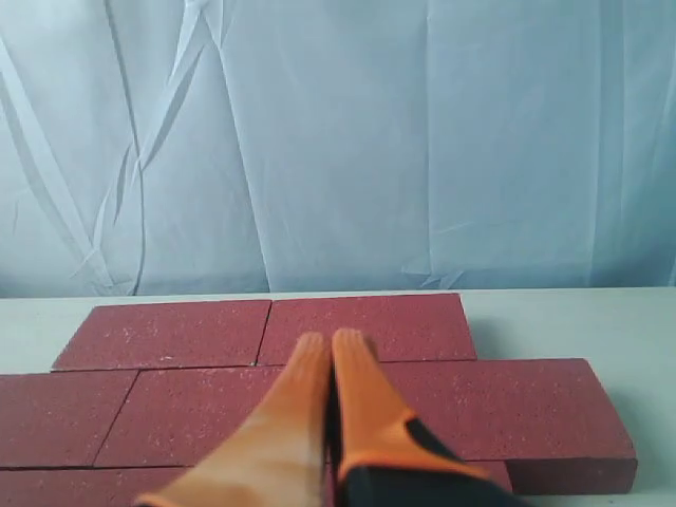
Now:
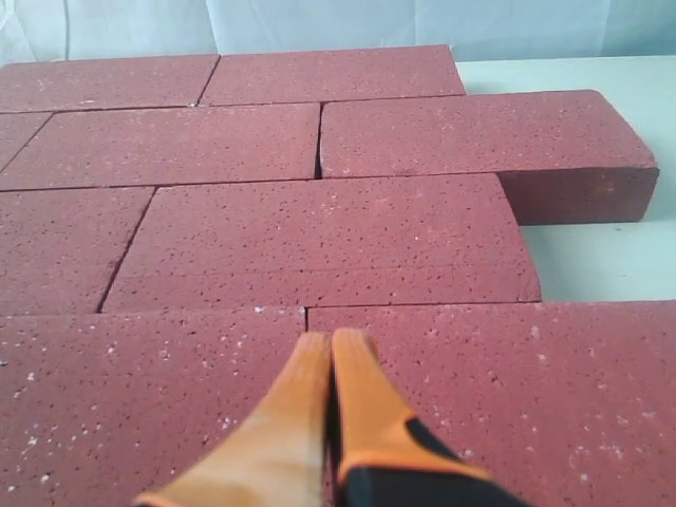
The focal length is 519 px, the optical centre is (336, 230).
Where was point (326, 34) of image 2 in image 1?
[356, 264]
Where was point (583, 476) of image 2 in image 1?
out of view
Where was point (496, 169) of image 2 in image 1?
[505, 456]
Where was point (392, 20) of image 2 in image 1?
[411, 255]
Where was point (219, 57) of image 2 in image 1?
[270, 303]
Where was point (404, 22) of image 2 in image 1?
[421, 256]
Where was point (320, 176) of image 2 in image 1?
hidden
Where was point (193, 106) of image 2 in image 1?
[253, 365]
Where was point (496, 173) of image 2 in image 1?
[505, 461]
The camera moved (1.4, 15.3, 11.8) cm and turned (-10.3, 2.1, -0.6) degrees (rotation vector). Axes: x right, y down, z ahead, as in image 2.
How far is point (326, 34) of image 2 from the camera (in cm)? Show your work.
Match in image 1: (356, 264)
Lens distortion: small
Corrected for the turn = (356, 264) rotated by (10.3, -2.1, 0.6) degrees = (337, 171)
Parallax in y = 171 - 34 = 137 px
Pixels from centre = 171 - 230 = -59 px
Depth = (focal length · move down - pixels from centre · move ahead) / parallax = (519 · 15.3 - (-59) · 11.8) / 137 = (7940.7 - (-696.2)) / 137 = 8636.9 / 137 = 63.0 cm
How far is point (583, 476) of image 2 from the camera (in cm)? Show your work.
Match in image 1: out of view, so can't triangulate
Depth ≈ 20.4 cm
